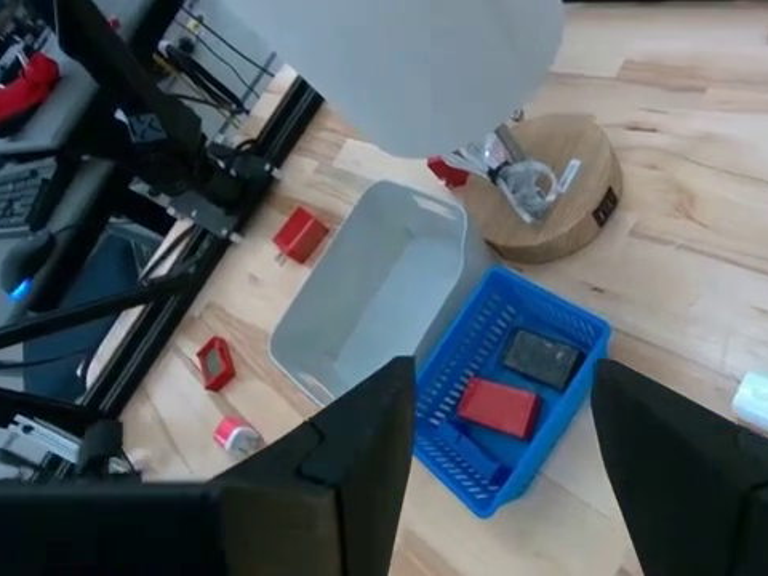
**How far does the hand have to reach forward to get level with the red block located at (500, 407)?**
24.8 centimeters.

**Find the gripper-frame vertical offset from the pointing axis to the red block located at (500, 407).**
Down: 17.0 centimeters.

